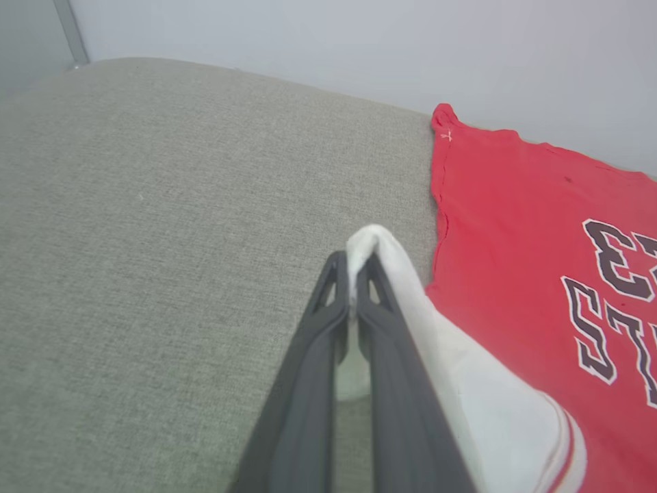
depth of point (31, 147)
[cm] About 26.0 centimetres from the camera.
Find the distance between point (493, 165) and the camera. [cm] The camera is 31.0 centimetres from point (493, 165).
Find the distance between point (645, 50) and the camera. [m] Depth: 0.416 metres.
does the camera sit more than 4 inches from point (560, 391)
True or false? true
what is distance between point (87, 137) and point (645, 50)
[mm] Estimated: 697 millimetres.
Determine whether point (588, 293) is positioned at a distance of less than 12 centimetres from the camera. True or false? false
